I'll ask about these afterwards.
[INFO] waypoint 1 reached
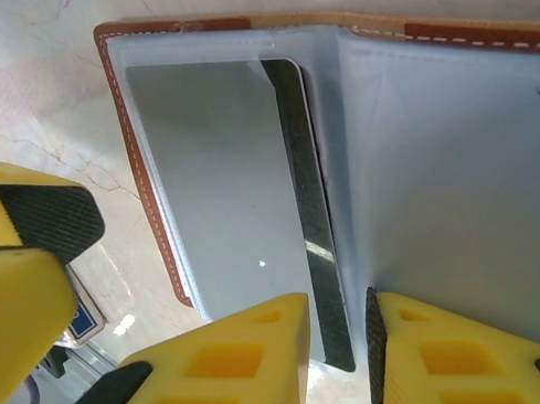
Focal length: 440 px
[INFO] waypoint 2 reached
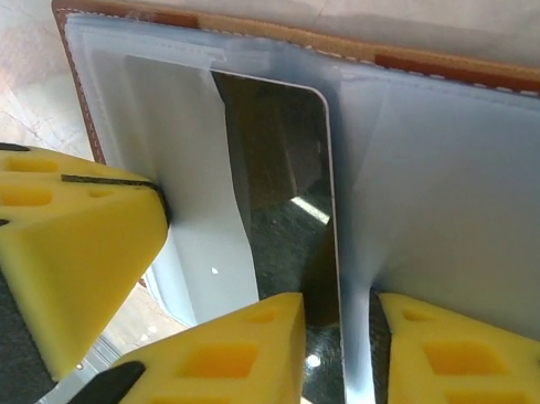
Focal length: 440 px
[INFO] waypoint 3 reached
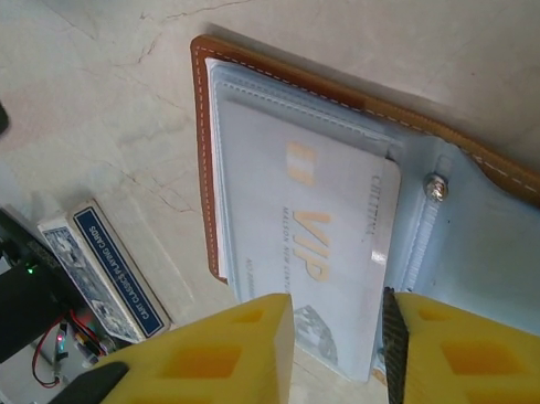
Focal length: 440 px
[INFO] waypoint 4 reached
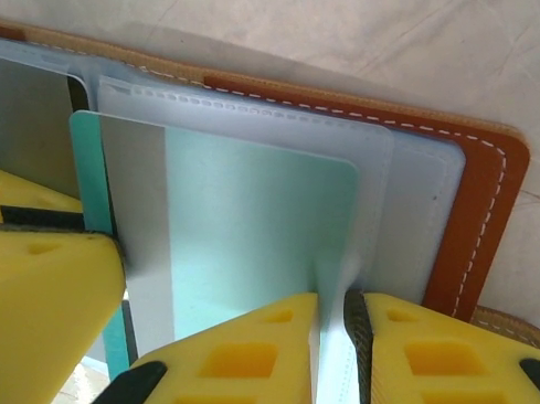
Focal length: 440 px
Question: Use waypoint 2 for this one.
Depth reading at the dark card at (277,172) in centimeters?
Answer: 8.4

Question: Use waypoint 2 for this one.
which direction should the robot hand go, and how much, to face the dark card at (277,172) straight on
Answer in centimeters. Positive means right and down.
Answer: (-1.2, -3.1)

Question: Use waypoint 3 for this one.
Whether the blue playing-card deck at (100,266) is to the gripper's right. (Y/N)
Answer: N.

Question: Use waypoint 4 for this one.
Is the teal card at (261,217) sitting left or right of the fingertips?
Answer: left

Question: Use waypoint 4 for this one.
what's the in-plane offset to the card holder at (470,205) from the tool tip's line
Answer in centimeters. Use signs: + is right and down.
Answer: (2.3, -3.0)

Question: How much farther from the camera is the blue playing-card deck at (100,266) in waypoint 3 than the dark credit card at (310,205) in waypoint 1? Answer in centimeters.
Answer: 14.7

